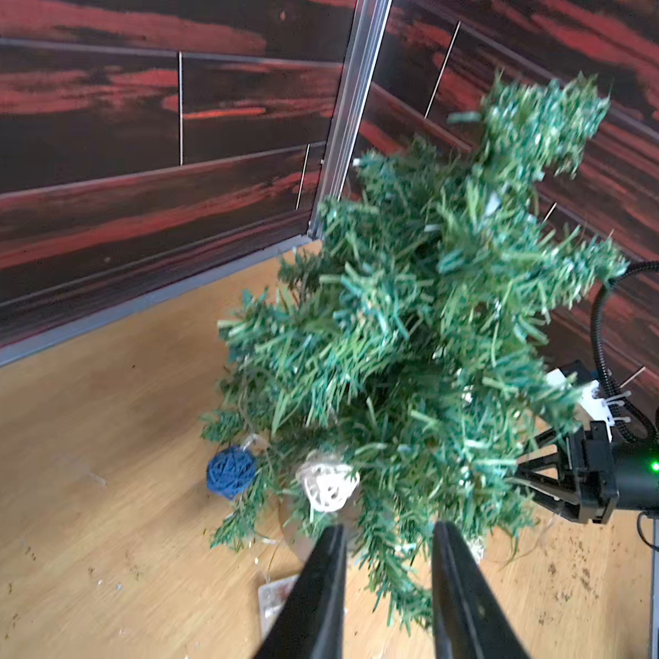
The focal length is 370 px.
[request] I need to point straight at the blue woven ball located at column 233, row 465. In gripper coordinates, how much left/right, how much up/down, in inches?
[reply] left by 4 inches, then down by 4 inches
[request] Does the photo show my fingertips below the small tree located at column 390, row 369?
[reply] yes
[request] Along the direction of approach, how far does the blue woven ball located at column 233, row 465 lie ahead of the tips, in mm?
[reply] 114 millimeters
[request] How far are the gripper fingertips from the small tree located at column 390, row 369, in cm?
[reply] 9 centimeters
